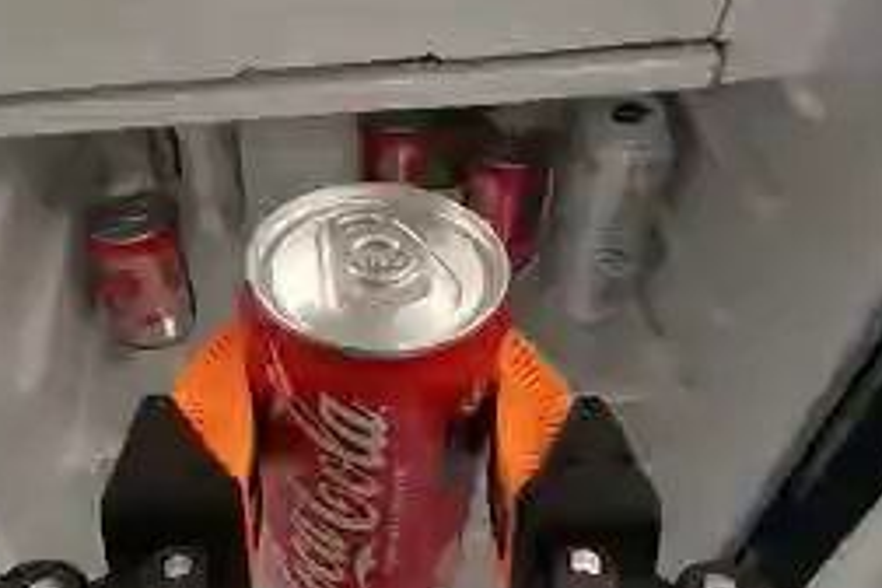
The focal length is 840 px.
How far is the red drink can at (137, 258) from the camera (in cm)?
55.6
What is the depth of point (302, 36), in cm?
33.1
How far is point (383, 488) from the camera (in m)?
0.134
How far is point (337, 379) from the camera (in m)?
0.123
